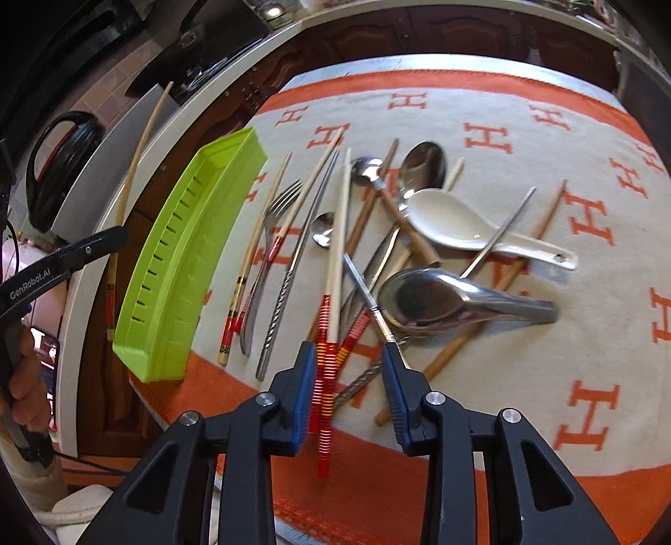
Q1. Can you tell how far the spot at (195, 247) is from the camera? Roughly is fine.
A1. ~21 cm

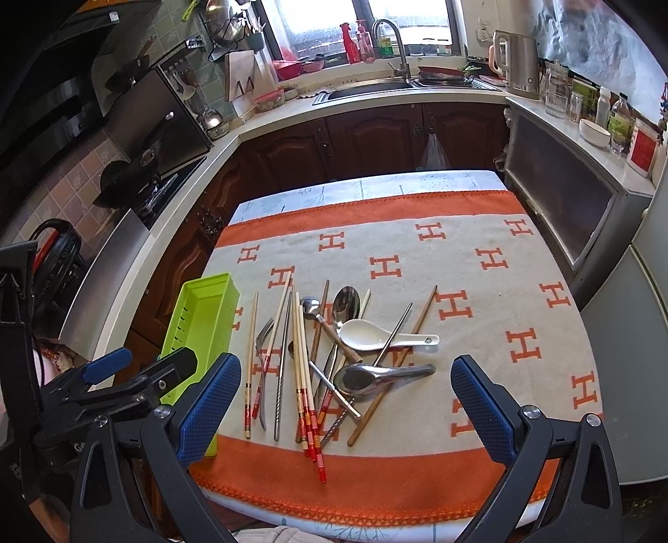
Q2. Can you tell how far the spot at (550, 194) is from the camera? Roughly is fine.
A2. ~59 cm

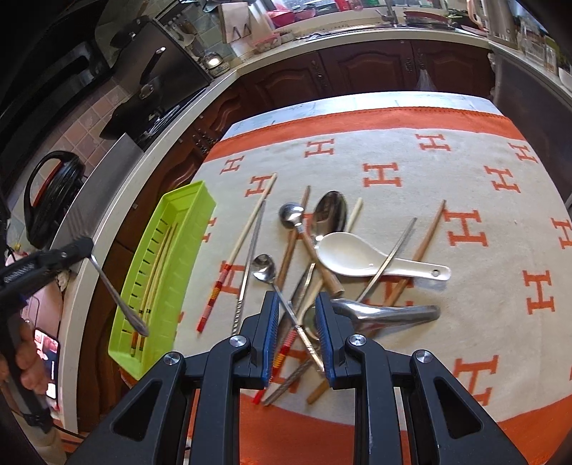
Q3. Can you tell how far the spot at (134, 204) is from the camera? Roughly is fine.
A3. ~41 cm

